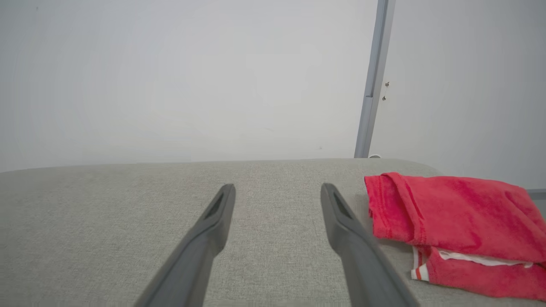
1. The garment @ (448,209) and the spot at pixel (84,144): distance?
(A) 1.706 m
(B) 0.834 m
B
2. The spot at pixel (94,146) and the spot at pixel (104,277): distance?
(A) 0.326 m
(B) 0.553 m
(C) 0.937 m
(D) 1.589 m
B
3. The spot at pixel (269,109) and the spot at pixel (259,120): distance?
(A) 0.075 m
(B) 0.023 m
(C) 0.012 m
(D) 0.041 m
D
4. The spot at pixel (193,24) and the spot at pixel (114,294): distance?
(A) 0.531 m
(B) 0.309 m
A
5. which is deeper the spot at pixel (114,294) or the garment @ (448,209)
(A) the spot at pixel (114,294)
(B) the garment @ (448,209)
B
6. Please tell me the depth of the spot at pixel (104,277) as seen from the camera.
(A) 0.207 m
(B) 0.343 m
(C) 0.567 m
A
